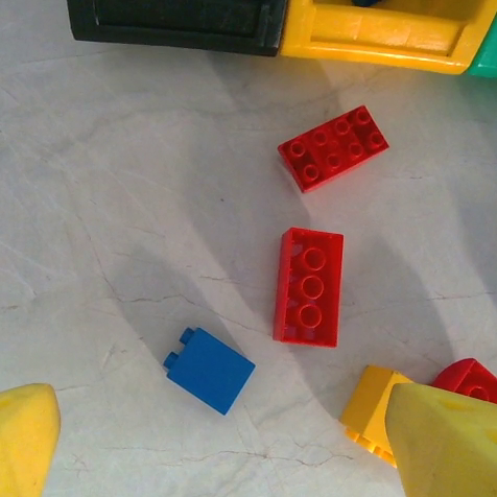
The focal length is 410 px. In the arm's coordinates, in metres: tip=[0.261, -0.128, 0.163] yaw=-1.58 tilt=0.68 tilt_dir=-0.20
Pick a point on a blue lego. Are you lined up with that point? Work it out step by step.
Blue lego: at (208, 368)
Spot straight below the gripper: (184, 368)
Gap right in the image ≈ 0.013 m
Gap up in the image ≈ 0.000 m
Image right, in the arm's axes = (cos(yaw), sin(yaw)) = (cos(-1.58), sin(-1.58)) = (-0.009, -1.000)
Image up, in the arm's axes = (-sin(yaw), cos(yaw)) = (1.000, -0.009)
Move = gap right × image right + gap up × image up = 0.013 × (-0.009, -1.000) + 0.000 × (1.000, -0.009) = (0.000, -0.013) m
New position = tip + move = (0.261, -0.128) + (0.000, -0.013) = (0.261, -0.141) m
Length of the move = √(0.000² + (-0.013)²) = 0.013 m
Lined up (within 0.02 m)? 0.013 < 0.02, so yes
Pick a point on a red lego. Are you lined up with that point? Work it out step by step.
Red lego: at (310, 263)
Spot straight below the gripper: (184, 368)
Gap right in the image ≈ 0.070 m
Gap up in the image ≈ 0.057 m
Image right, in the arm's axes = (cos(yaw), sin(yaw)) = (cos(-1.58), sin(-1.58)) = (-0.009, -1.000)
Image up, in the arm's axes = (-sin(yaw), cos(yaw)) = (1.000, -0.009)
Move = gap right × image right + gap up × image up = 0.070 × (-0.009, -1.000) + 0.057 × (1.000, -0.009) = (0.056, -0.071) m
New position = tip + move = (0.261, -0.128) + (0.056, -0.071) = (0.317, -0.199) m
Length of the move = √(0.056² + (-0.071)²) = 0.090 m
Lined up (within 0.02 m)? 0.090 ≥ 0.02, so no
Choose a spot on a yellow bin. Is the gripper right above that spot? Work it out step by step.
Yellow bin: at (435, 36)
Spot straight below the gripper: (184, 368)
Gap right in the image ≈ 0.146 m
Gap up in the image ≈ 0.191 m
Image right, in the arm's axes = (cos(yaw), sin(yaw)) = (cos(-1.58), sin(-1.58)) = (-0.009, -1.000)
Image up, in the arm's axes = (-sin(yaw), cos(yaw)) = (1.000, -0.009)
Move = gap right × image right + gap up × image up = 0.146 × (-0.009, -1.000) + 0.191 × (1.000, -0.009) = (0.190, -0.148) m
New position = tip + move = (0.261, -0.128) + (0.190, -0.148) = (0.451, -0.276) m
Length of the move = √(0.190² + (-0.148)²) = 0.241 m
Lined up (within 0.02 m)? 0.241 ≥ 0.02, so no
